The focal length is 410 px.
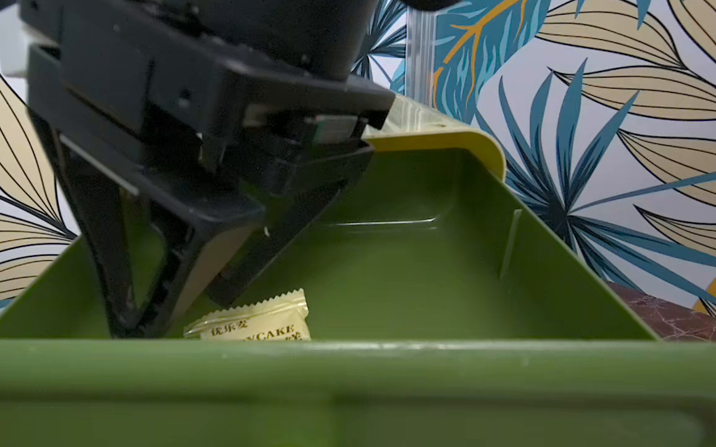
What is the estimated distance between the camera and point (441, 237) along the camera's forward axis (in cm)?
24.7

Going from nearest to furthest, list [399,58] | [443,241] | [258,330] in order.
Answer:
[258,330], [443,241], [399,58]

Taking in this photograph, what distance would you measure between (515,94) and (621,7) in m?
0.150

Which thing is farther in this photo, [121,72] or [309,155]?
[309,155]

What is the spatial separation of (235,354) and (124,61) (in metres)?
0.063

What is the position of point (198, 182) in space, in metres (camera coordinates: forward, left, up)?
(0.100, 0.040, 0.010)

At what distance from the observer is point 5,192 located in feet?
1.365

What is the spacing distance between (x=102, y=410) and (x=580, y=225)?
67.5cm

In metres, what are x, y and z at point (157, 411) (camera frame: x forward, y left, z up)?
(0.080, 0.043, -0.038)

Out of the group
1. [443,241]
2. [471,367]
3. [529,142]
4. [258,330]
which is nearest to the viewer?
[471,367]

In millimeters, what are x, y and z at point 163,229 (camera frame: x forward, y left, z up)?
(98, 49, -1)

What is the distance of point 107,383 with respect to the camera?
75 millimetres

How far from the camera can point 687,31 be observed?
527 millimetres

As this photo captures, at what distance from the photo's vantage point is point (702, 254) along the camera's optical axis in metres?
0.556

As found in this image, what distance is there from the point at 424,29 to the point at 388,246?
2.022 ft

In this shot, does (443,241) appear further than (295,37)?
Yes

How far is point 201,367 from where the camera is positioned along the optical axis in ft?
0.254

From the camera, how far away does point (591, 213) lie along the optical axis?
2.088ft

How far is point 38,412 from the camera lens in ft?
0.254

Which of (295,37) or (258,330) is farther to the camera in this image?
(258,330)

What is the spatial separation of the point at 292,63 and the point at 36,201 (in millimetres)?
496

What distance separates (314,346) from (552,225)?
66.5 cm

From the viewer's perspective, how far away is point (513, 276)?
0.194 metres
